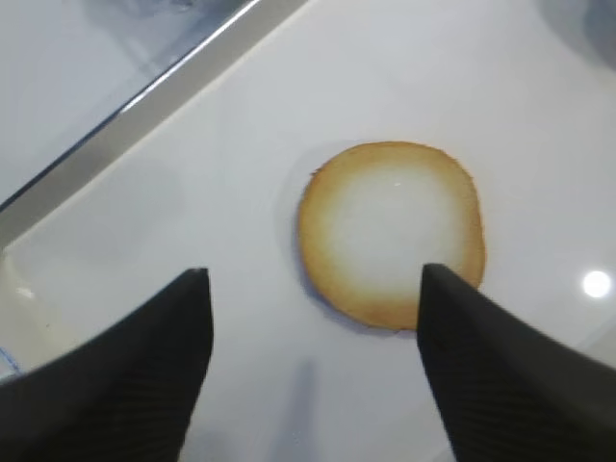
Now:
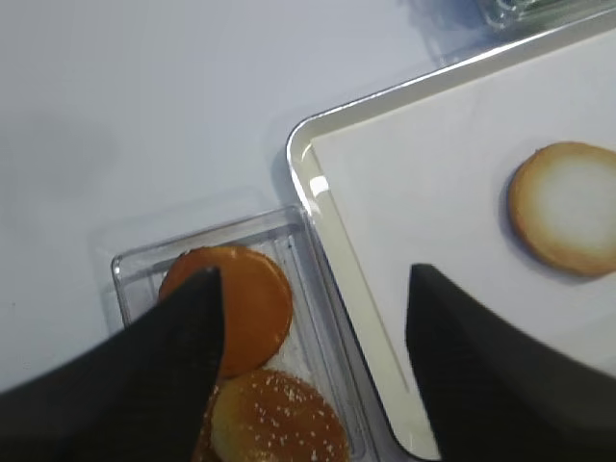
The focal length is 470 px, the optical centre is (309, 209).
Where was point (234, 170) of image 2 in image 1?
out of view
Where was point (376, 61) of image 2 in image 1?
[65, 96]
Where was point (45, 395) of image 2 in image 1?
on the gripper
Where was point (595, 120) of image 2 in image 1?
[391, 96]
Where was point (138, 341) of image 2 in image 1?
on the gripper
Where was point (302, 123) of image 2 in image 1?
out of view
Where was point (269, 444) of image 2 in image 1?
out of view
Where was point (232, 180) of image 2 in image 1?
out of view
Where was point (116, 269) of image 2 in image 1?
out of view
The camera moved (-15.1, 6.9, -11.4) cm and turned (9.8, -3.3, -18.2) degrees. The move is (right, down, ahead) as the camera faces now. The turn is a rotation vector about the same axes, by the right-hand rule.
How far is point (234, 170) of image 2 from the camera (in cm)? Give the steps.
Match in image 1: out of view, so can't triangulate
Estimated depth ~ 37.1 cm
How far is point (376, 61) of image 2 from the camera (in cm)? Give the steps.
Match in image 1: (65, 96)
Lens distortion: small
Corrected for the turn = (65, 96) rotated by (-9.8, 3.3, 18.2) degrees = (138, 117)
Shift in x = 138 - 376 = -238 px
Pixels from centre = 138 - 309 = -171 px
Depth = (focal length * move right - pixels from centre * move ahead) / shift = (470 * (-15.1) - (-171) * (-11.4)) / (-238) = (-7097 - 1949.4) / (-238) = -9046.4 / (-238) = 38.0 cm
